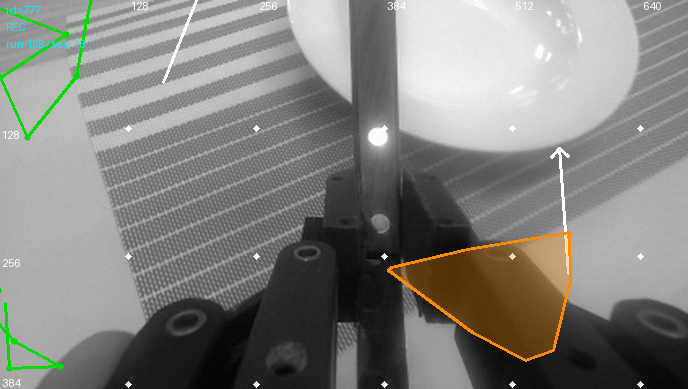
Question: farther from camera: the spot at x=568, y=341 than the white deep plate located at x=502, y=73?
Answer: no

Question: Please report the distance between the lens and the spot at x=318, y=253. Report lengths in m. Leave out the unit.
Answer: 0.074

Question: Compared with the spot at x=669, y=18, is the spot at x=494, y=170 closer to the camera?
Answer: yes

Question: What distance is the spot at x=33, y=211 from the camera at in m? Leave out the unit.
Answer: 0.179

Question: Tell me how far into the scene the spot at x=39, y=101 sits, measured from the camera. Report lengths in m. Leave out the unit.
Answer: 0.206

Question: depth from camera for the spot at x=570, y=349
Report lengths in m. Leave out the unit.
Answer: 0.050

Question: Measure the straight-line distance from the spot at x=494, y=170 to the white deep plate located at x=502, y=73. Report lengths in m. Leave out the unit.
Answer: 0.069

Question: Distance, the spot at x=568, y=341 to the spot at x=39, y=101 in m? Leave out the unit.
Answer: 0.274

